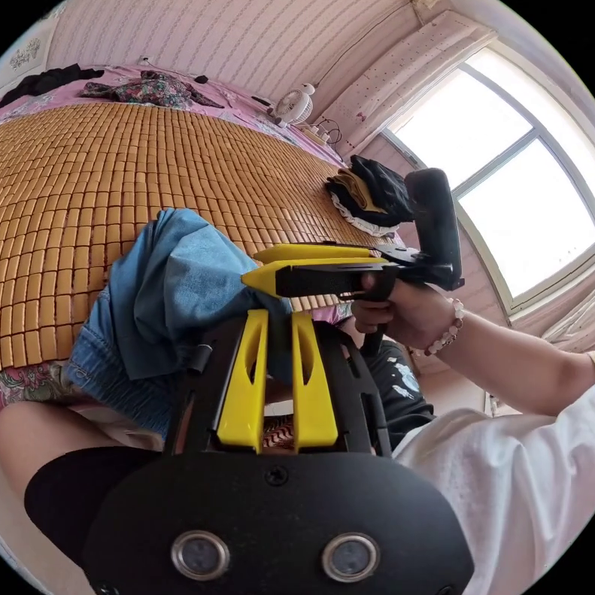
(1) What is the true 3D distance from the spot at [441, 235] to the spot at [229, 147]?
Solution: 27.5 inches
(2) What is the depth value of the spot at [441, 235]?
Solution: 6.1 inches
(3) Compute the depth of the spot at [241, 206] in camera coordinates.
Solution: 18.0 inches
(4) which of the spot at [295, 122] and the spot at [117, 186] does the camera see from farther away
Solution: the spot at [295, 122]
